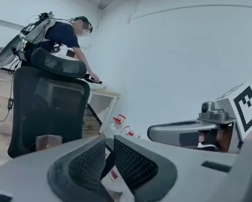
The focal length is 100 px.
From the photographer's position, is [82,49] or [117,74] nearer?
[117,74]

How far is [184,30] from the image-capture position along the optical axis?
0.943m

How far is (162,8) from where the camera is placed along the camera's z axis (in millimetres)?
1131

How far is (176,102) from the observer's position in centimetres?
99.2

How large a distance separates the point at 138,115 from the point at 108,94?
0.489 m

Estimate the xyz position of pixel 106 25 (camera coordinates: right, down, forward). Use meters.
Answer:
(-0.480, -2.079, 2.251)

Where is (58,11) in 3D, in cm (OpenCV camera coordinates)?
(-185.8, -258.4, 180.3)

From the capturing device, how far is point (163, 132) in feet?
0.488

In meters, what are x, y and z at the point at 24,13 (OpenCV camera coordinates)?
(-2.632, -2.299, 1.196)

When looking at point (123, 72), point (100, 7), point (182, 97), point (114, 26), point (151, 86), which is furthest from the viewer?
point (100, 7)

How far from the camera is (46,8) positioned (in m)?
1.537

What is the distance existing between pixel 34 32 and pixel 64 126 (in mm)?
974

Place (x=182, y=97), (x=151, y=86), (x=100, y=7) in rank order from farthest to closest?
(x=100, y=7) > (x=151, y=86) > (x=182, y=97)

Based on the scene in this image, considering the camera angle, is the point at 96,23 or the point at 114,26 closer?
the point at 114,26

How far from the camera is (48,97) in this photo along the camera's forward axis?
0.507 m

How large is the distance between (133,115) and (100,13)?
3492 mm

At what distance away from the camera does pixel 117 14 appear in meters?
1.946

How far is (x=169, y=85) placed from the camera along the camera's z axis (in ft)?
3.456

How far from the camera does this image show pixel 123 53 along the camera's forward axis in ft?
5.343

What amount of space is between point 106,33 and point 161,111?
2.255 m

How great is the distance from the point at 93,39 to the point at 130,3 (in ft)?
5.081

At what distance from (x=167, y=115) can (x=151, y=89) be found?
1.145 feet

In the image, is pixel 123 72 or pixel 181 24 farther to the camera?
pixel 123 72
